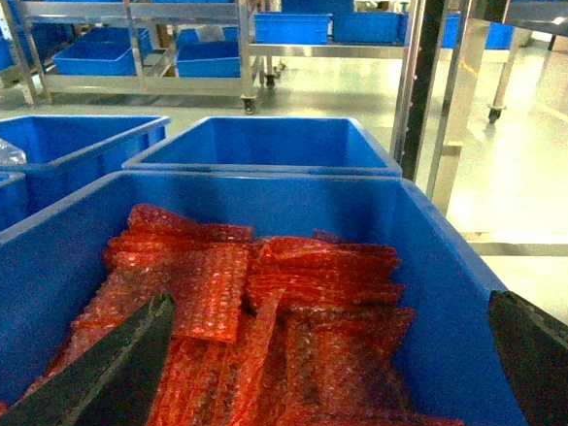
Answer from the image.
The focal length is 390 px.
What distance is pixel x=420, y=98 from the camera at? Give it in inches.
approximately 27.1 inches
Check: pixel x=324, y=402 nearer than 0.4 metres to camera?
yes
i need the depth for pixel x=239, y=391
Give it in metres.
approximately 0.263 metres
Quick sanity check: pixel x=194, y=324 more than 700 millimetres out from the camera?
no
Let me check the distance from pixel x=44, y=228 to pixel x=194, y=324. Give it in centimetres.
approximately 14.7 centimetres
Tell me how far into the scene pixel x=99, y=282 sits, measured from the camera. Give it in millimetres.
approximately 392 millimetres
